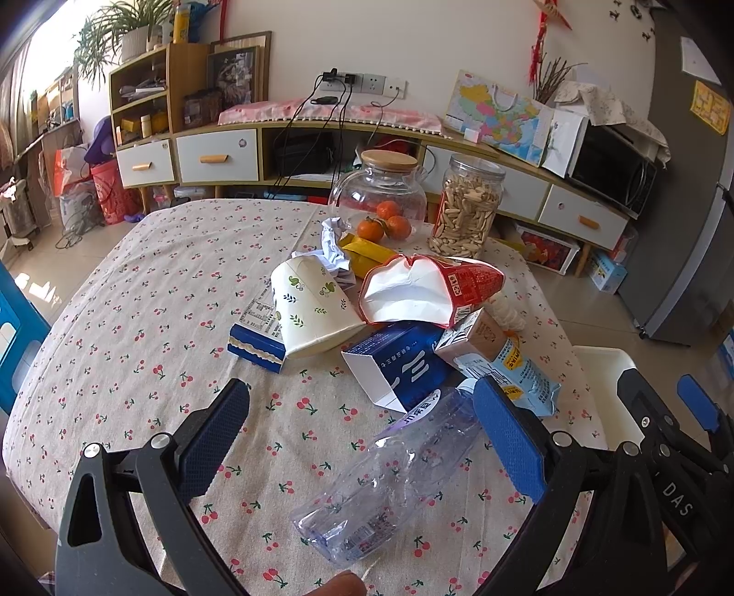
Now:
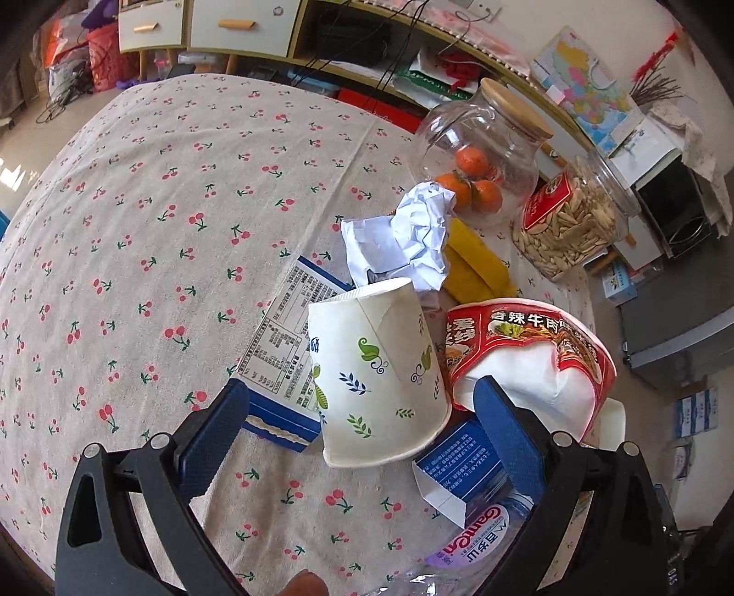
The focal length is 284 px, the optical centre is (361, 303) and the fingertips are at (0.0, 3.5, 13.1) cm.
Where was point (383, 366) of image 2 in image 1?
[302, 286]
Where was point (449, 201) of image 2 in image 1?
[336, 222]
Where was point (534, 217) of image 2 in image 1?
[436, 225]
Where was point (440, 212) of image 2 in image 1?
[330, 227]
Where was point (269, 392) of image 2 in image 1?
[255, 329]
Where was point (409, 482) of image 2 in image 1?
[360, 393]
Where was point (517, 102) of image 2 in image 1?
[379, 155]
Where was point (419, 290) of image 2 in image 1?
[334, 270]
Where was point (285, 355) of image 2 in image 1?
[265, 313]
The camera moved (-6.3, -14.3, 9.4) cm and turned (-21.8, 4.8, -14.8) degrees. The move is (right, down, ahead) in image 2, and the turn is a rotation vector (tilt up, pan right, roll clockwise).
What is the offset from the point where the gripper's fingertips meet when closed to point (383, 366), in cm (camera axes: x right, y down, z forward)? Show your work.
In image 1: (302, 286)
Lens distortion: small
Corrected for the turn = (302, 286) rotated by (21.8, -4.8, 14.8) degrees = (291, 148)
Disparity in y = 148 - 366 = -218 px
Pixels from centre = 148 - 303 = -155 px
Depth = (focal length * move down - pixels from centre * move ahead) / disparity = (284 * (-14.3) - (-155) * 9.4) / (-218) = (-4061.2 - (-1457)) / (-218) = -2604.2 / (-218) = 11.9 cm
Right of the camera = (x - centre x) * depth / focal length = (383 - 361) * 11.9 / 284 = 0.9 cm
Down from the camera = (y - centre y) * depth / focal length = (366 - 303) * 11.9 / 284 = 2.6 cm
Offset = (right, down, depth) - fingertips = (0.9, 2.6, 11.9) - (0.0, 3.5, 13.1) = (0.9, -0.9, -1.2) cm
Between the fingers? maybe
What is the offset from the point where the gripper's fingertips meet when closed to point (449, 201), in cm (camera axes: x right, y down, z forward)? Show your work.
In image 1: (336, 222)
Lens distortion: small
Corrected for the turn = (336, 222) rotated by (21.8, -4.8, 14.8) degrees = (346, 75)
Disparity in y = 75 - 201 = -126 px
Pixels from centre = 75 - 303 = -228 px
Depth = (focal length * move down - pixels from centre * move ahead) / disparity = (284 * (-14.3) - (-228) * 9.4) / (-126) = (-4061.2 - (-2143.2)) / (-126) = -1918 / (-126) = 15.2 cm
Right of the camera ~ 5.1 cm
Down from the camera ~ -5.9 cm
Offset = (right, down, depth) - fingertips = (5.1, -5.9, 15.2) - (0.0, 3.5, 13.1) = (5.1, -9.4, 2.1) cm
Between the fingers? no
